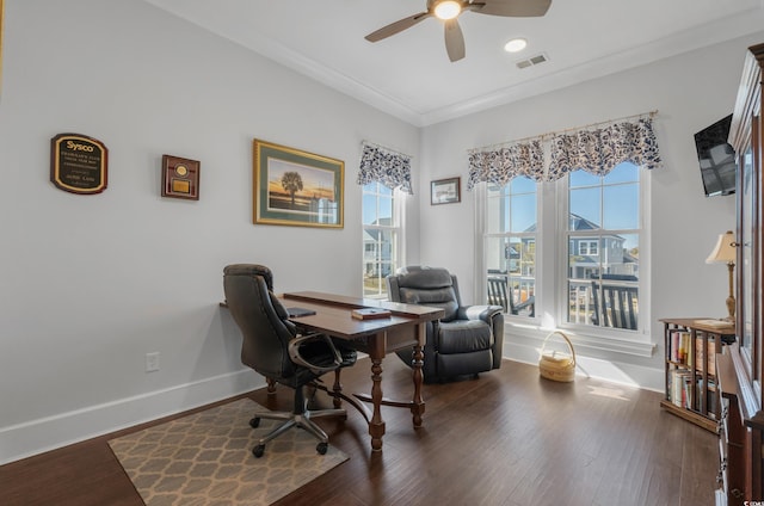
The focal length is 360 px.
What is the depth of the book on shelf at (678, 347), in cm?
266.8
